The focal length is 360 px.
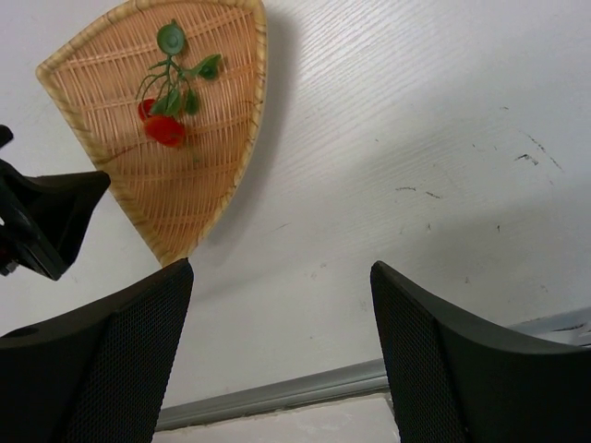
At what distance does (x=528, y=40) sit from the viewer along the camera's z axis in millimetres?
236

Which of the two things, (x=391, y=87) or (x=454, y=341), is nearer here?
(x=454, y=341)

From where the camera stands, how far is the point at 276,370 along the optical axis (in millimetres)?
392

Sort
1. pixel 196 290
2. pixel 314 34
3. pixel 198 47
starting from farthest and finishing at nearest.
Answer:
pixel 196 290
pixel 198 47
pixel 314 34

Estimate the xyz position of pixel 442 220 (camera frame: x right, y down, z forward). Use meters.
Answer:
(0.117, -0.006, 0.288)

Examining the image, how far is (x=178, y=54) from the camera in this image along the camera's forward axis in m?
0.309

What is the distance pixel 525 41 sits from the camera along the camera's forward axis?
0.237 metres

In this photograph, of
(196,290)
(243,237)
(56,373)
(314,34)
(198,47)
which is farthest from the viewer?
(196,290)

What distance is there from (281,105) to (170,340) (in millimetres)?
230

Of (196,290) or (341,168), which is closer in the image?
(341,168)

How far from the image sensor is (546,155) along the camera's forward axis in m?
0.252

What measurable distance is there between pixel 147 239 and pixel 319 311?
174 millimetres

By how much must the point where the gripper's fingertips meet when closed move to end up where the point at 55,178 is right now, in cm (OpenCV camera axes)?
(-14.5, -4.7, 7.7)

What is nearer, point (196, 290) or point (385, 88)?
point (385, 88)

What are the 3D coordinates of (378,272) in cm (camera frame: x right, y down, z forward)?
(3.1, 1.7, 13.6)

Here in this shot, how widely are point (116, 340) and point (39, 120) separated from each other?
1.370ft

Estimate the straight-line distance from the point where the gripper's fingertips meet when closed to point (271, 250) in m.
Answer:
0.199

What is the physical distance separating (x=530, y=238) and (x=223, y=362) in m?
0.331

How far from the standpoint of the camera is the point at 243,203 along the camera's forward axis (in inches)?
13.48

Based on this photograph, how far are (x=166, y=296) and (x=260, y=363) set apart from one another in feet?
0.995

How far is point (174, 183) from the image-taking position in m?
0.339

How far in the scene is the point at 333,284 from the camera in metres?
0.337

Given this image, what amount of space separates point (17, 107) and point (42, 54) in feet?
0.247

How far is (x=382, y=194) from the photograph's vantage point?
29.8 cm

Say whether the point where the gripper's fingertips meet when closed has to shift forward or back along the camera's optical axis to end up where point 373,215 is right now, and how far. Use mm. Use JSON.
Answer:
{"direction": "forward", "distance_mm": 156}

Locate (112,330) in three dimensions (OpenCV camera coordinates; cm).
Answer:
(-4.4, 2.5, 8.5)

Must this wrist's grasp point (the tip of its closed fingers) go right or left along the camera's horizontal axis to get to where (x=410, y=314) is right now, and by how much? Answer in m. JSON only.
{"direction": "right", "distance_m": 0.037}
